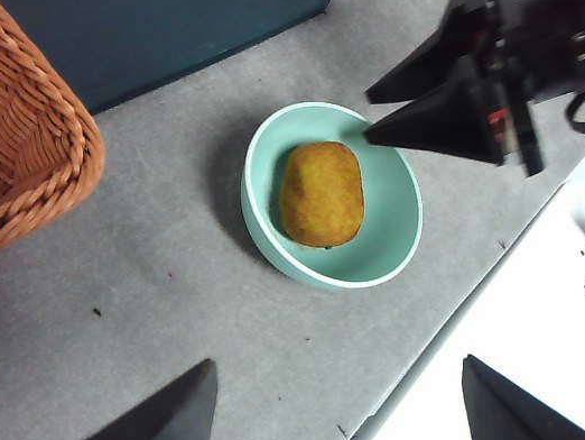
**left or right for the flat black tray seen at (x=144, y=25)**
Left!

**How much left-right adjustment before the fingers are lined up with the wicker basket seen at (x=19, y=126)? Roughly is fine.**
From here, 16 cm to the left.

**What's the camera's distance to the yellowish fruit seen at (x=323, y=193)? Roughly is fine.**
It's 32 cm away.

**the depth at the wicker basket seen at (x=19, y=126)? Roughly is fine.**
That's 25 cm.

**I need the approach-axis distance from the fingertips to the flat black tray seen at (x=144, y=25). Roughly is fine.**
The flat black tray seen at (x=144, y=25): 26 cm.

**Self-check: in my camera frame, up or down to aim at the flat black tray seen at (x=144, y=25)?**
Needs to go up.

